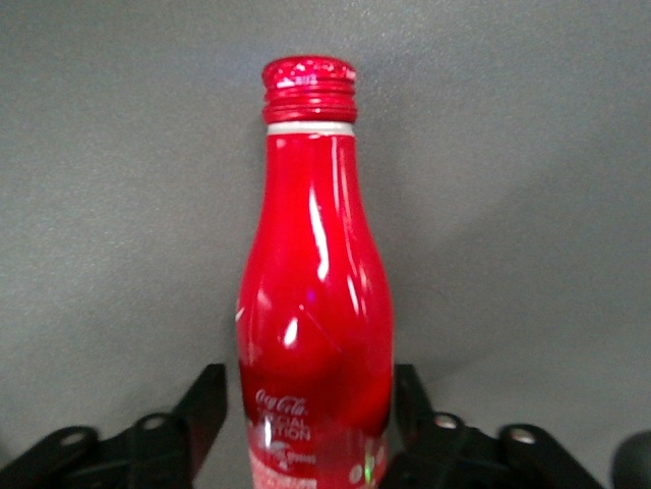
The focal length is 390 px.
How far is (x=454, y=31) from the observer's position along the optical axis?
140 mm

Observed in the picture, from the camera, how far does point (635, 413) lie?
0.17m

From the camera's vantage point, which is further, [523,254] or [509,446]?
[523,254]

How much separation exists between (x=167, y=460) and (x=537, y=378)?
15.0 cm

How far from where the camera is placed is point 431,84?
5.61 inches

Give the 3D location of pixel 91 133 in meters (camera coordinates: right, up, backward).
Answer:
(-0.086, 0.040, -0.140)

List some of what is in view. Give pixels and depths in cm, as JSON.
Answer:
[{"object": "cap", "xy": [308, 76], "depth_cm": 11.2}]

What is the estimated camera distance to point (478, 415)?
16.8cm

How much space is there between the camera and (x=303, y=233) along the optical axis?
0.378 feet

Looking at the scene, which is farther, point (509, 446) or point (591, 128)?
point (591, 128)

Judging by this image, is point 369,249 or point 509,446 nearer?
point 509,446

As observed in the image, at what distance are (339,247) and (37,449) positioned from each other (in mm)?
90

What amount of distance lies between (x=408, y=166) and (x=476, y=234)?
0.04 meters

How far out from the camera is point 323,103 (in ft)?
0.37

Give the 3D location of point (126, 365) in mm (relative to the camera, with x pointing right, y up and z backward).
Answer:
(-82, -48, -156)

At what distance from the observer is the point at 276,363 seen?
0.11m

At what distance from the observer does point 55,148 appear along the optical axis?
0.460 feet

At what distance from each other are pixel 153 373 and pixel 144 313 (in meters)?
0.03
